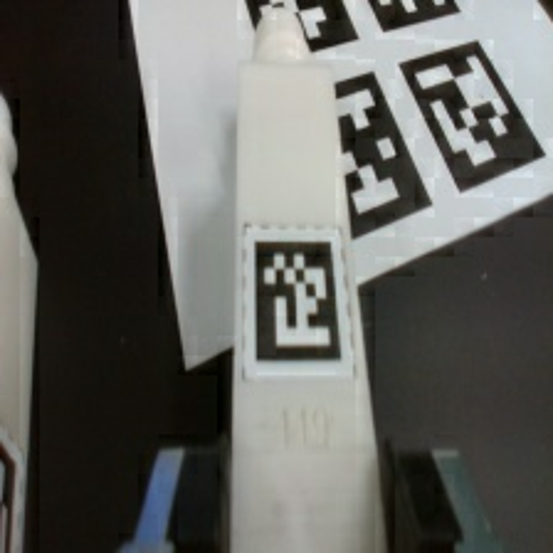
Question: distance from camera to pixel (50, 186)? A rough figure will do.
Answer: 14 centimeters

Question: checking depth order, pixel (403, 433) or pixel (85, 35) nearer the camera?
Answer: pixel (403, 433)

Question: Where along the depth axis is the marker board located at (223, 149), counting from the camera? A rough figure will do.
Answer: 15 centimeters

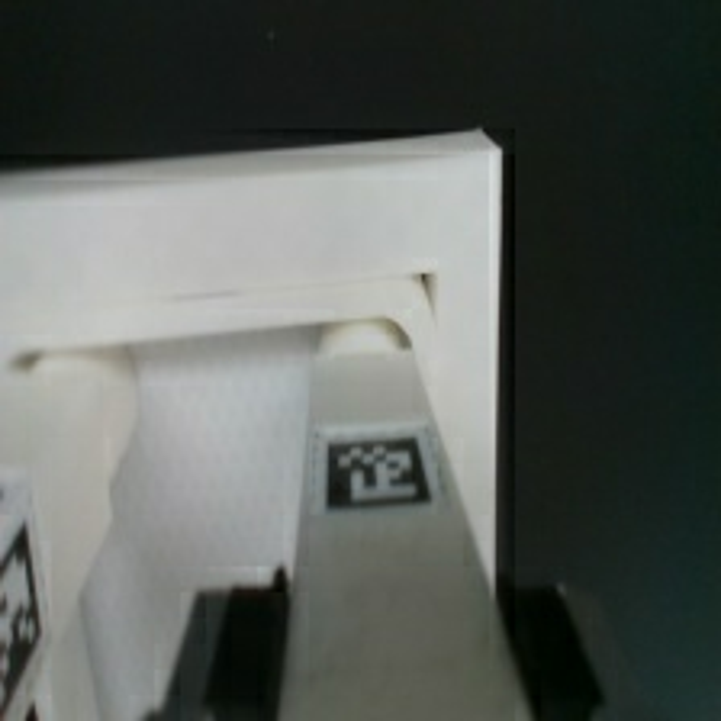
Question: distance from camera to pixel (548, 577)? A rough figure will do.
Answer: 22 centimeters

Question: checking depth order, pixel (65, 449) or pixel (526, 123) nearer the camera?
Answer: pixel (65, 449)

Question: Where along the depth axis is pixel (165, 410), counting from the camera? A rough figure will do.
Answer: 20 centimeters

